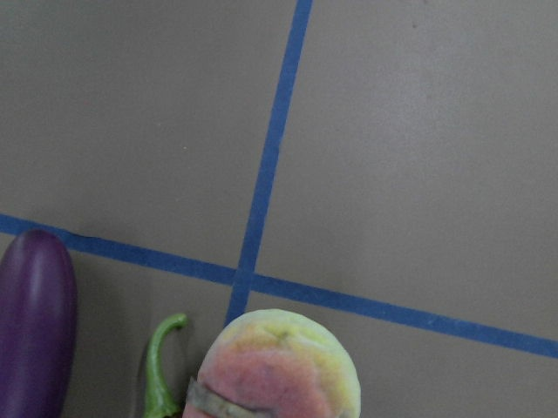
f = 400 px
viewer distance to the spot at column 255, row 155:
9.6 inches
the spot at column 305, row 28 camera distance:
10.2 inches
viewer distance to the spot at column 380, row 303:
9.1 inches
depth of the spot at column 524, row 224:
9.6 inches
camera-to-spot at column 24, row 398 distance:
7.4 inches
range to the spot at column 145, row 23:
10.1 inches
the spot at column 13, row 111 depth estimate:
9.5 inches
